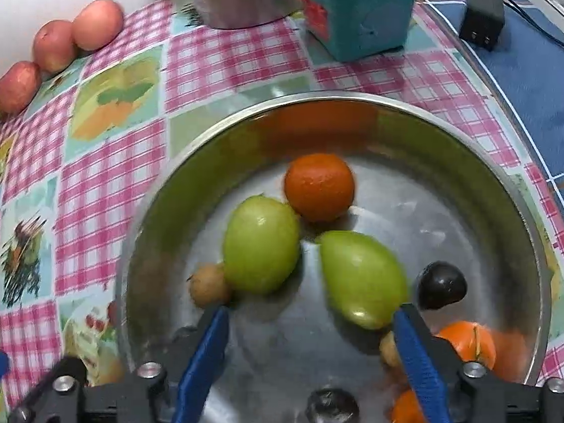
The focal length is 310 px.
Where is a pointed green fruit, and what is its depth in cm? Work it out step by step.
Position in the image: (361, 277)
Opposite edges: (357, 232), (372, 329)
Apparent size = √((372 - 357)² + (329 - 232)²) = 98 px
True size ≈ 4.7 cm
Distance = focal length × true size / apparent size = 310 × 4.7 / 98 = 14.9 cm
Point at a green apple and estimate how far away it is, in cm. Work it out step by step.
Position in the image: (260, 244)
Opposite edges: (261, 194), (261, 294)
Apparent size = 294 - 194 = 100 px
True size ≈ 4.9 cm
Distance = focal length × true size / apparent size = 310 × 4.9 / 100 = 15.2 cm
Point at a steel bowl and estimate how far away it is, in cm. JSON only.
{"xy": [487, 166], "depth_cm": 15.0}
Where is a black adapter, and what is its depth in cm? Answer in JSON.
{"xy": [482, 17], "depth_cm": 19.2}
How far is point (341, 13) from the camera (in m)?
0.17
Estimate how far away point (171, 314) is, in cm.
16.6
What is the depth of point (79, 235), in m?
0.20
